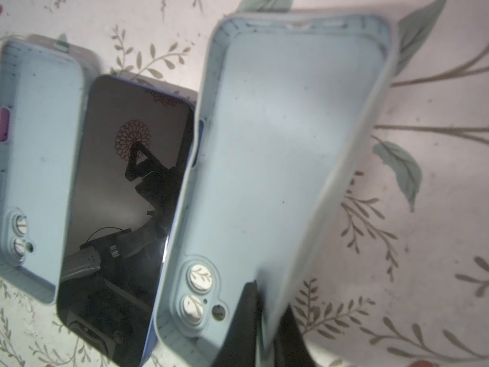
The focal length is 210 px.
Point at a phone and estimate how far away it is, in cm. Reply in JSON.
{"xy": [137, 140], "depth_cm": 10.9}
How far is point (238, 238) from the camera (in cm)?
10.1
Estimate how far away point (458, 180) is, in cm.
7.6
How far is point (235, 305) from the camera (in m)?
0.10
